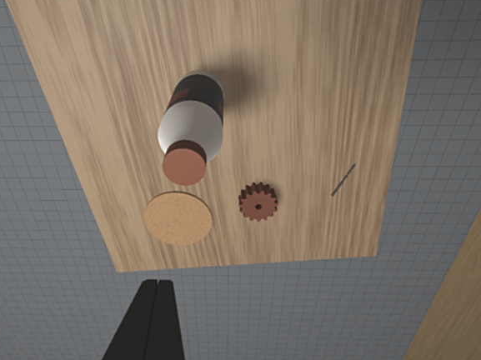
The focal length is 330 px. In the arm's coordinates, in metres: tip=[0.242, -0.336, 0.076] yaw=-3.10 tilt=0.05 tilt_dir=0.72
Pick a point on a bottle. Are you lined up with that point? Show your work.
Bottle: at (192, 127)
Spot straight below the gripper: (191, 130)
Offset right in the image: about 0.000 m
Offset up in the image: about 0.001 m
Image right, in the arm's axes = (cos(yaw), sin(yaw)) = (cos(-3.10), sin(-3.10)) = (-0.999, -0.042)
Image up, in the arm's axes = (-sin(yaw), cos(yaw)) = (0.042, -0.999)
Move = offset right * image right + offset up * image up = 0.000 * (-0.999, -0.042) + 0.001 * (0.042, -0.999) = (0.000, -0.001) m
Target = tip + move = (0.242, -0.336) + (0.000, -0.001) = (0.242, -0.337) m
Length of the move = sqrt(0.000^2 + (-0.001)^2) = 0.001 m
Lined up (within 0.02 m)? 0.001 < 0.02, so yes
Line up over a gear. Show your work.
Gear: at (258, 202)
Spot straight below the gripper: (191, 130)
Offset right in the image: about 0.070 m
Offset up in the image: about -0.141 m
Image right, in the arm's axes = (cos(yaw), sin(yaw)) = (cos(-3.10), sin(-3.10)) = (-0.999, -0.042)
Image up, in the arm's axes = (-sin(yaw), cos(yaw)) = (0.042, -0.999)
Move = offset right * image right + offset up * image up = 0.070 * (-0.999, -0.042) + (-0.141) * (0.042, -0.999) = (-0.076, 0.138) m
Target = tip + move = (0.242, -0.336) + (-0.076, 0.138) = (0.166, -0.198) m
Length of the move = sqrt((-0.076)^2 + 0.138^2) = 0.158 m
Already lined up (within 0.02 m)? 0.158 >= 0.02, so no
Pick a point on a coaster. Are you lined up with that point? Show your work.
Coaster: at (177, 217)
Spot straight below the gripper: (191, 130)
Offset right in the image: about -0.030 m
Offset up in the image: about -0.186 m
Image right, in the arm's axes = (cos(yaw), sin(yaw)) = (cos(-3.10), sin(-3.10)) = (-0.999, -0.042)
Image up, in the arm's axes = (-sin(yaw), cos(yaw)) = (0.042, -0.999)
Move = offset right * image right + offset up * image up = -0.030 * (-0.999, -0.042) + (-0.186) * (0.042, -0.999) = (0.022, 0.187) m
Target = tip + move = (0.242, -0.336) + (0.022, 0.187) = (0.264, -0.149) m
Length of the move = sqrt(0.022^2 + 0.187^2) = 0.188 m
Lined up (within 0.02 m)? 0.188 >= 0.02, so no
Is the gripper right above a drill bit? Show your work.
Drill bit: at (342, 181)
Spot straight below the gripper: (191, 130)
Offset right in the image: about 0.172 m
Offset up in the image: about -0.117 m
Image right, in the arm's axes = (cos(yaw), sin(yaw)) = (cos(-3.10), sin(-3.10)) = (-0.999, -0.042)
Image up, in the arm's axes = (-sin(yaw), cos(yaw)) = (0.042, -0.999)
Move = offset right * image right + offset up * image up = 0.172 * (-0.999, -0.042) + (-0.117) * (0.042, -0.999) = (-0.177, 0.110) m
Target = tip + move = (0.242, -0.336) + (-0.177, 0.110) = (0.065, -0.226) m
Length of the move = sqrt((-0.177)^2 + 0.110^2) = 0.208 m
Lined up (within 0.02 m)? 0.208 >= 0.02, so no
